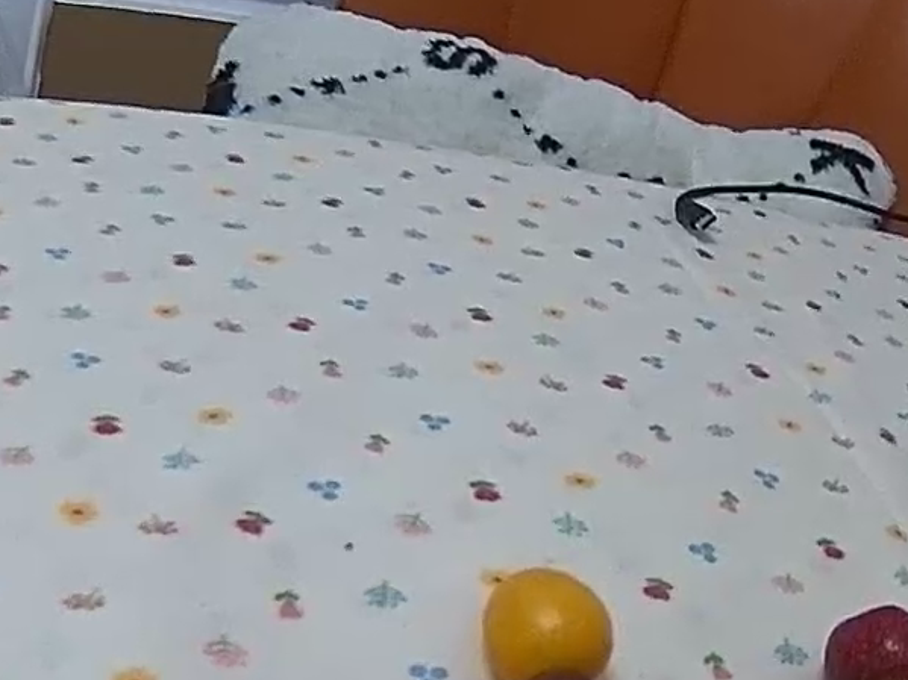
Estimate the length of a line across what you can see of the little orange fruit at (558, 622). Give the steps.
Actual size: about 2.3 cm
Endpoints: (483, 635), (607, 615)
Size in the image = sqrt((607 - 483)^2 + (635 - 615)^2) = 126 px
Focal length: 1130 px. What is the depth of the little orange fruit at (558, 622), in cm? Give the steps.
Distance = focal length * actual size / size in the image = 1130 * 2.3 / 126 = 20.6 cm
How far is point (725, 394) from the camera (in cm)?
33.1
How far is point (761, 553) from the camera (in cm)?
27.0
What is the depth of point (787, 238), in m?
0.462
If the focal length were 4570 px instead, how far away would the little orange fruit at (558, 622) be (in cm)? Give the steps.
Distance = focal length * actual size / size in the image = 4570 * 2.3 / 126 = 83.4 cm
